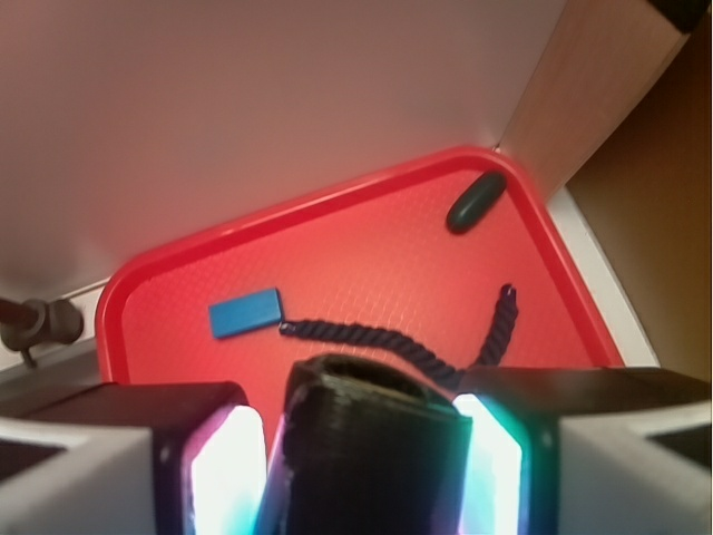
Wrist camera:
In this image, is the surface at <364, 224> over 20 cm away from the camera? Write 1 for yes and 0 for no.
1
Give the depth of the flat bright blue box at <246, 313> relative to the camera. Answer in centimeters. Leave out the unit.
31.7
How far off is the dark grey oval pebble at <476, 201> from whoever took this picture? Answer in centimeters. Leave out the unit.
32.1
